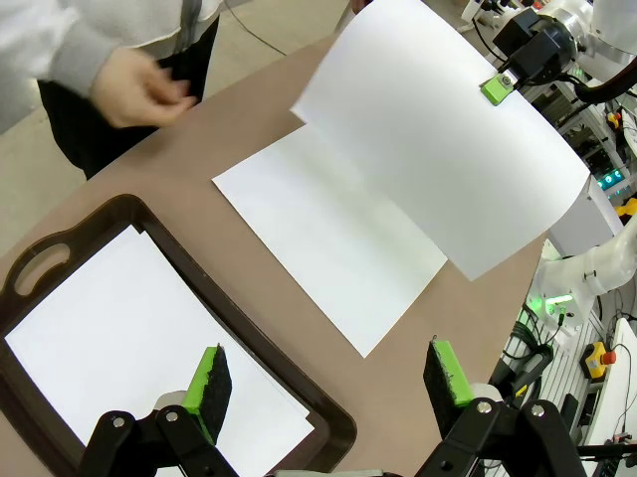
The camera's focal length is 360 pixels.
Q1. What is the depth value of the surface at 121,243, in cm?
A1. 36.7 centimetres.

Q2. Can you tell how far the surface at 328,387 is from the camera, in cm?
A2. 40.2 centimetres.

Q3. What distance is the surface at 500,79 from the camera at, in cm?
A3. 30.4 centimetres.

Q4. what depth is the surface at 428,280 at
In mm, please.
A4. 506 millimetres.

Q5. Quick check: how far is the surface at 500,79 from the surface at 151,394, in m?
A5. 0.481 metres.

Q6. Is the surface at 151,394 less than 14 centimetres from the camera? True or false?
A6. False.

